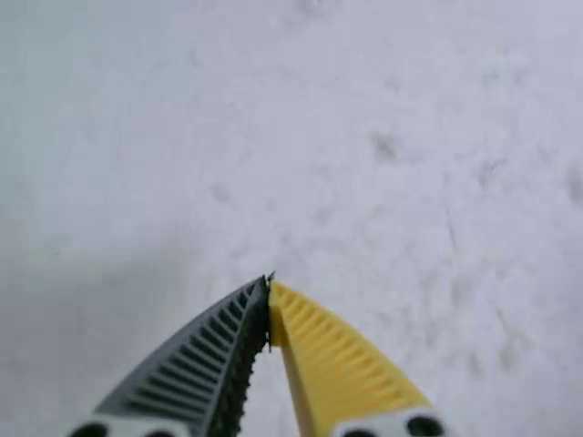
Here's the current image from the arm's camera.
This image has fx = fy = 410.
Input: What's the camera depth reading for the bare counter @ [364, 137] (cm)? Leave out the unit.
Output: 20.8
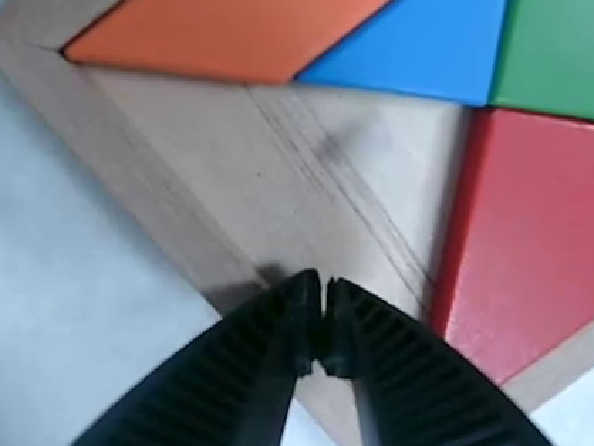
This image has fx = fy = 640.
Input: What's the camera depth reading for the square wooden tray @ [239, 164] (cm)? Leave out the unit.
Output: 12.1
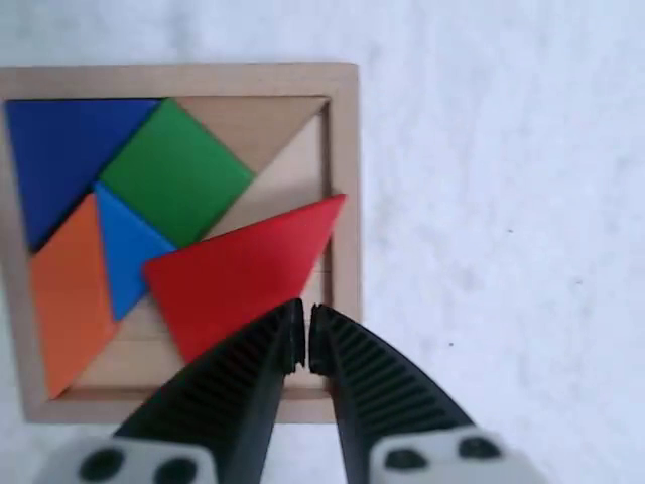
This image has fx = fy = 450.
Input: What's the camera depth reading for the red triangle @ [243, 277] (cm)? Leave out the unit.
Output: 15.4
